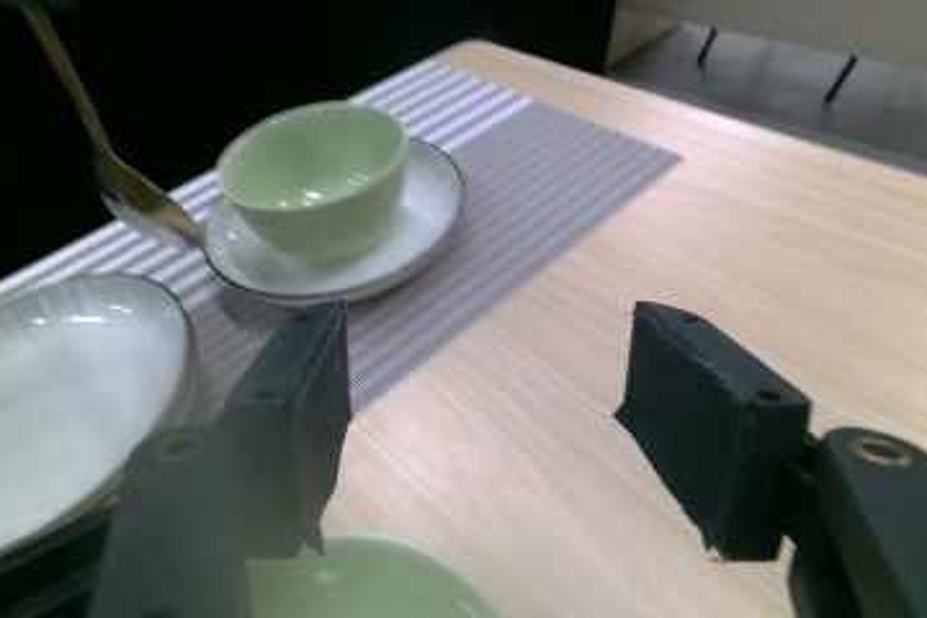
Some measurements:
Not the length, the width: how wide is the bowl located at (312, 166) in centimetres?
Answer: 11.7 cm.
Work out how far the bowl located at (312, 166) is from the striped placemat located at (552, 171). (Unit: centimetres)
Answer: 17.9 cm.
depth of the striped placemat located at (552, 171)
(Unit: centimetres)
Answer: 42.7 cm.
